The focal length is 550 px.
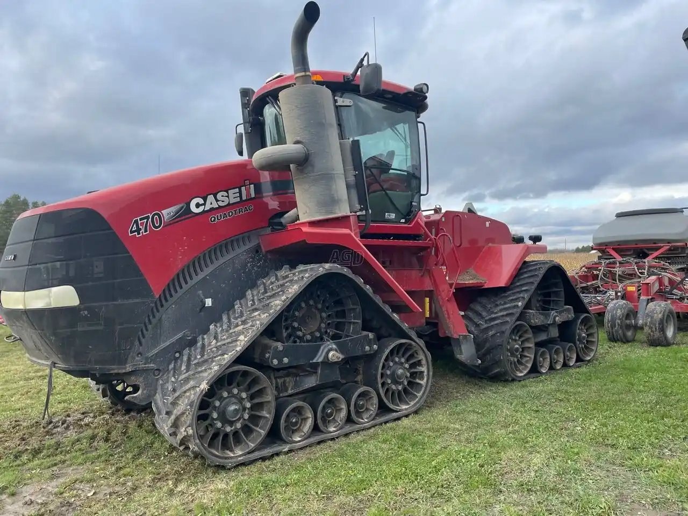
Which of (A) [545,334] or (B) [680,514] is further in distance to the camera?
(A) [545,334]

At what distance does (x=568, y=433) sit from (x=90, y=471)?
3916 millimetres

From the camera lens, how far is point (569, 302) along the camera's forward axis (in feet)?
26.9

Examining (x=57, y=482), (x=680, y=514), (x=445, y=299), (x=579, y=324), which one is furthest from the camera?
(x=579, y=324)

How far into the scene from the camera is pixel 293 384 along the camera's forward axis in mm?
4777

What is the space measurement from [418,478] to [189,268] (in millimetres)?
2487

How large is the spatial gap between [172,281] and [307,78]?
7.00ft

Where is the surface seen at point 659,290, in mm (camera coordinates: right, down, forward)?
(5873, 605, 10266)

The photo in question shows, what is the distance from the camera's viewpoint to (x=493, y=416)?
207 inches

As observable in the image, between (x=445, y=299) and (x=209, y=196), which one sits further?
(x=445, y=299)

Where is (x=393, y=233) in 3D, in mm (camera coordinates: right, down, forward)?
(537, -264, 5957)

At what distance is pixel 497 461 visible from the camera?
4.08m

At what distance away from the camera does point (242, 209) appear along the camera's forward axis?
514 centimetres

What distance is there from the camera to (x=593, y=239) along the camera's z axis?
12852mm

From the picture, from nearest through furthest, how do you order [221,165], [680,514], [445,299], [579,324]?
[680,514] < [221,165] < [445,299] < [579,324]

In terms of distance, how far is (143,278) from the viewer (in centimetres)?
436

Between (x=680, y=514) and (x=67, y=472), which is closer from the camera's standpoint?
(x=680, y=514)

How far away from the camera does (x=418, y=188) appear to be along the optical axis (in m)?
6.29

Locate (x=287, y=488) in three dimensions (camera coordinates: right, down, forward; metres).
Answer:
(-0.39, 1.57, 3.76)

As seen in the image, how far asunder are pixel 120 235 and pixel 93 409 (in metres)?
2.86

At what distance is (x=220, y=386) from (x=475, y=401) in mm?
2910

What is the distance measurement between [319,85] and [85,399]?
15.2 ft

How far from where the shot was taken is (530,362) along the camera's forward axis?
702cm
